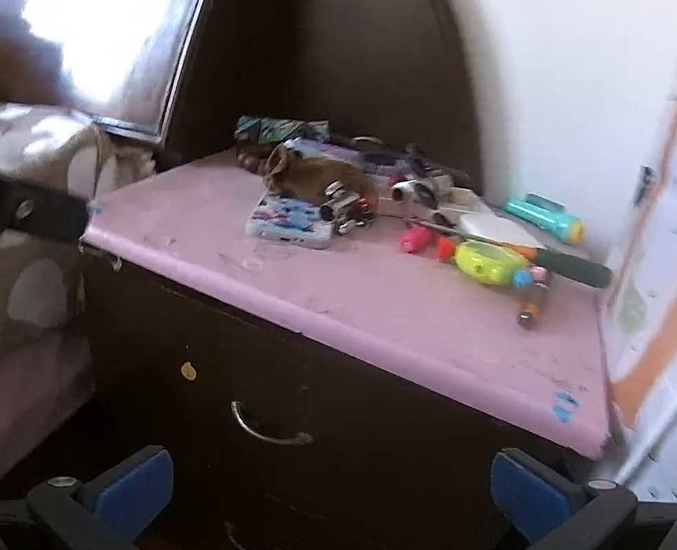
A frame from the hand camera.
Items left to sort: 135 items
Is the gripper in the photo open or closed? It is open.
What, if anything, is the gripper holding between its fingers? Nothing.
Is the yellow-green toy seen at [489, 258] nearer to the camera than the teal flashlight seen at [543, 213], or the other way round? yellow-green toy
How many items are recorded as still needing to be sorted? 135 items
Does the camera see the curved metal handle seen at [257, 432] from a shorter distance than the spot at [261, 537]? Yes
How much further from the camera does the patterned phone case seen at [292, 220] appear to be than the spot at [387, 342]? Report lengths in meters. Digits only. 0.116
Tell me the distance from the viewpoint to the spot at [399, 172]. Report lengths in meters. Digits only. 0.540
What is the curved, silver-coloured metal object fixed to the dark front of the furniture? A drawer handle.
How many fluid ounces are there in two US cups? 16 fluid ounces
